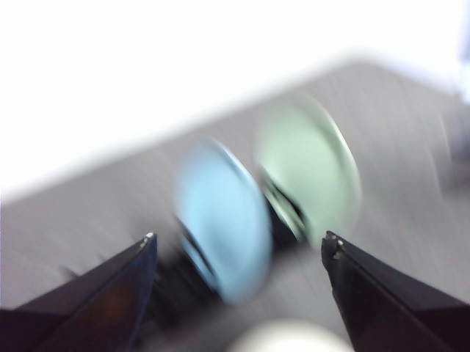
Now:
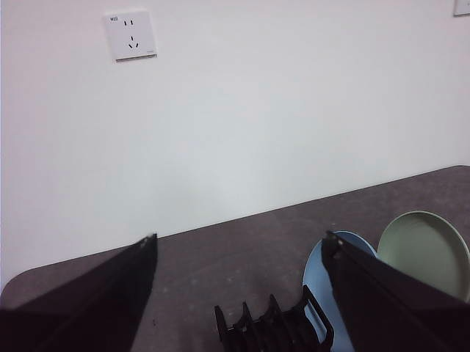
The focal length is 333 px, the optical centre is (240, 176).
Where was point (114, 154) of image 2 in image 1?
out of view
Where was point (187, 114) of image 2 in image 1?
out of view
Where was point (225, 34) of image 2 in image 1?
out of view
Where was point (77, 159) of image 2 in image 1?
out of view
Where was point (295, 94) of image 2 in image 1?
out of view
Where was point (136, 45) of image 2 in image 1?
out of view
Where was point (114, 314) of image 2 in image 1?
on the gripper
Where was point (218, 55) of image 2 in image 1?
out of view
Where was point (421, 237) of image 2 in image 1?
[297, 136]
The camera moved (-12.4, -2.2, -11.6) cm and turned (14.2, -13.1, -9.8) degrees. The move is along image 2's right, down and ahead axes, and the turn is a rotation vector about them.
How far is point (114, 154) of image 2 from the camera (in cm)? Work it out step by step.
Same point in image 1: out of view, so can't triangulate
Estimated depth ~ 79.8 cm
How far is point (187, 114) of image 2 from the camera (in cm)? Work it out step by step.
Same point in image 1: out of view, so can't triangulate
Estimated depth ~ 80.9 cm
